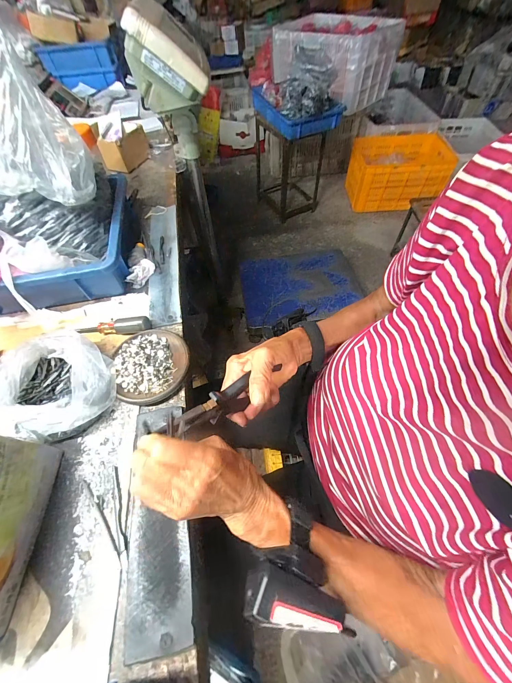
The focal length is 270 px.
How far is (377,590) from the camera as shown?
21.8 centimetres

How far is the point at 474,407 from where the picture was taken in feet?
0.64

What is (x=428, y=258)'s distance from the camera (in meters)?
0.25

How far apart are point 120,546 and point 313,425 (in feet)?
0.83

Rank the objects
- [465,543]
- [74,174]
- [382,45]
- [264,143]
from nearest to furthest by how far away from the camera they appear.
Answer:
1. [465,543]
2. [74,174]
3. [382,45]
4. [264,143]

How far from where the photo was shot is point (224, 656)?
2.043 feet

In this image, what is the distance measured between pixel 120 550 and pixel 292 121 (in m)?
1.42

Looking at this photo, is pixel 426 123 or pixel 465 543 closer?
pixel 465 543

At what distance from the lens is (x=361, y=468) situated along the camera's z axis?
0.30 m

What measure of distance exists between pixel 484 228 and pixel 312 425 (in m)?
0.28

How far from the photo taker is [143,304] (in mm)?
453

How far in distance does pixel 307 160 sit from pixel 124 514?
2143 mm

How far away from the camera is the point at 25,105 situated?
0.33m

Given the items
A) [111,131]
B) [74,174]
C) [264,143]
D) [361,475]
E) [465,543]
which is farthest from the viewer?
[264,143]

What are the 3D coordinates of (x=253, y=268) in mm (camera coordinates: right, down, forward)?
(-14, -342, 1257)

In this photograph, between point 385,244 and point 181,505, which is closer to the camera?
point 181,505

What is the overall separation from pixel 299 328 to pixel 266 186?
1.73 m

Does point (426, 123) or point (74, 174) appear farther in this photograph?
point (426, 123)

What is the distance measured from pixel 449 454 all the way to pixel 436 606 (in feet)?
0.38

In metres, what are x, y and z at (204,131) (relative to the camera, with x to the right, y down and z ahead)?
(-0.336, -1.378, 1.773)

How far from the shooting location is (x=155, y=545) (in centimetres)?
26.5

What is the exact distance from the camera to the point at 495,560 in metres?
0.19

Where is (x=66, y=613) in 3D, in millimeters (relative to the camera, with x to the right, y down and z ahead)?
(-175, 252, 250)
